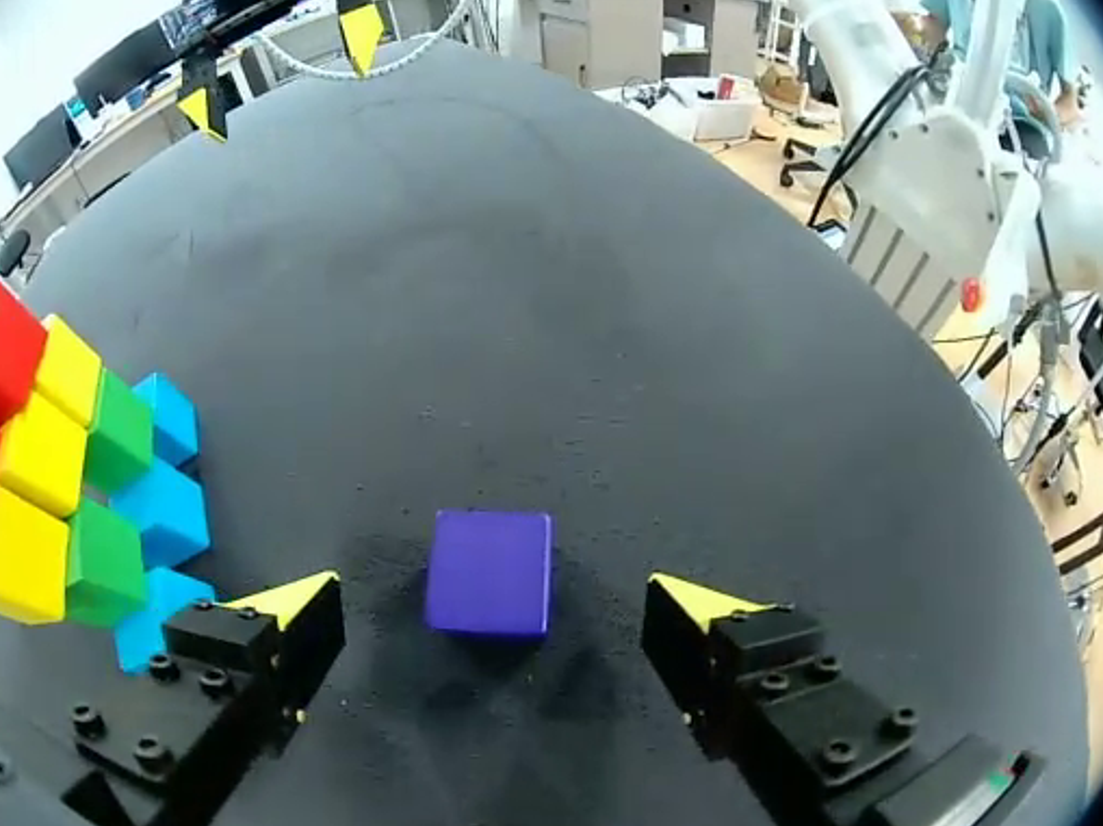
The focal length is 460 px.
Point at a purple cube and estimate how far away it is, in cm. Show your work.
Position in the image: (490, 571)
Edges: (428, 571), (552, 577)
Size in pixels = √((552 − 428)² + (577 − 571)²) = 124 px
Real size ≈ 3.0 cm
Depth = focal length × real size ÷ size in pixels = 460 × 3.0 ÷ 124 = 11.1 cm
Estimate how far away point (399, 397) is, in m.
0.171
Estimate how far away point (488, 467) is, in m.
0.152
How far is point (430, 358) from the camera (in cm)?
17.9
